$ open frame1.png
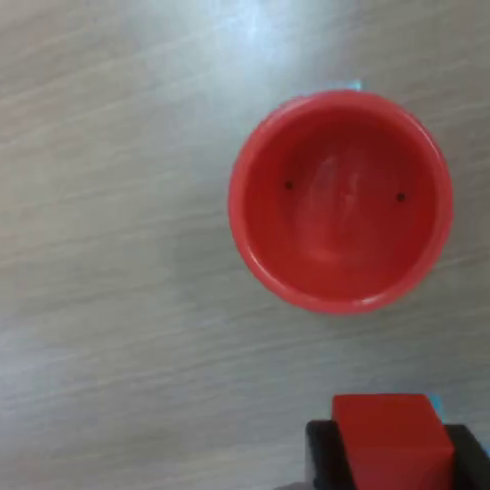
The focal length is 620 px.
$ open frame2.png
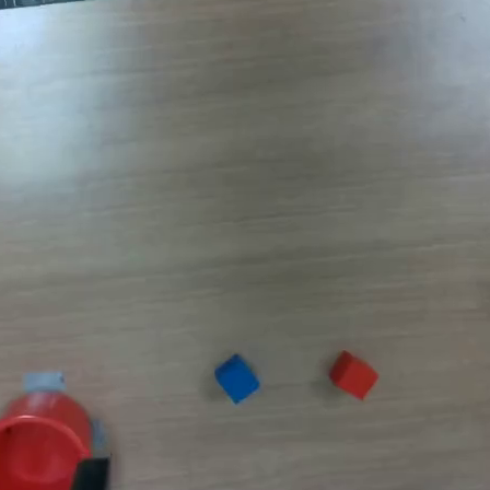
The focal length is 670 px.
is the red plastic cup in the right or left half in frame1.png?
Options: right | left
right
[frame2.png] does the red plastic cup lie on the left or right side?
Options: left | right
left
